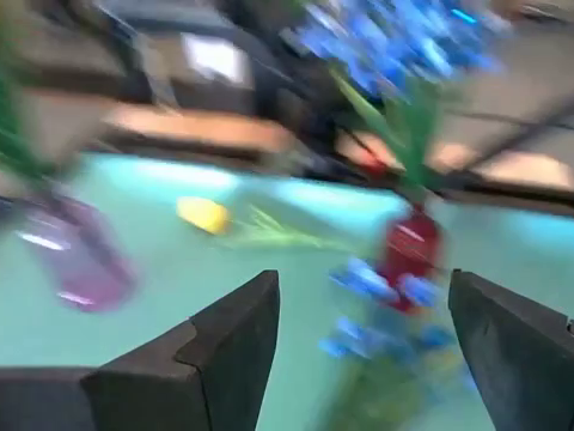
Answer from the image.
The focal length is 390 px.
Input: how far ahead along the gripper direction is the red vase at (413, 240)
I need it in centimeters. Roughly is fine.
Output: 22 cm.
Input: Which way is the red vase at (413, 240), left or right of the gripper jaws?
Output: Right.
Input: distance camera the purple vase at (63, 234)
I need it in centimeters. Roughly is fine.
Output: 33 cm.
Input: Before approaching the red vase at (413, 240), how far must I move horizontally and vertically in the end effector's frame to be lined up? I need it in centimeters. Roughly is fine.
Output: Right: 6 cm, then down: 8 cm.
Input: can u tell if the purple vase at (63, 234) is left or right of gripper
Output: Left.
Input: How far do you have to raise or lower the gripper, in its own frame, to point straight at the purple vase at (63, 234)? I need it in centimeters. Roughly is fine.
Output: Down: 7 cm.
